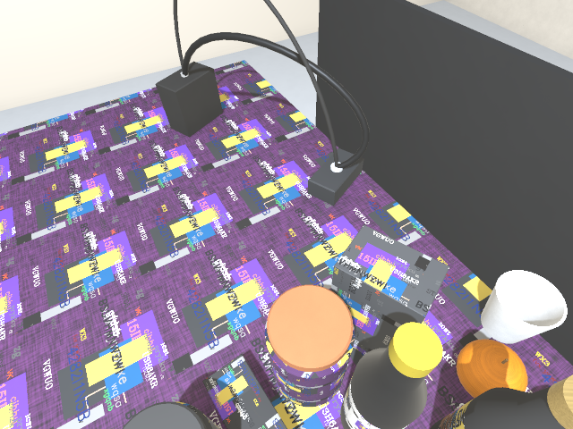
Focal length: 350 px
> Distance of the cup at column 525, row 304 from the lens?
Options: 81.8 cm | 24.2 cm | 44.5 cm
44.5 cm
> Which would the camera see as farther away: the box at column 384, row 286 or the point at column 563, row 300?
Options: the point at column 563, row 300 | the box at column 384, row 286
the point at column 563, row 300
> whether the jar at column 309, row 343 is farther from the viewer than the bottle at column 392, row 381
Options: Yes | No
Yes
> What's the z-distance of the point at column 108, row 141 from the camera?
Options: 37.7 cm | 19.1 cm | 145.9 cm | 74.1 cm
74.1 cm
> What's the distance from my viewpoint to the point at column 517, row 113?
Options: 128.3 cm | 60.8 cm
60.8 cm
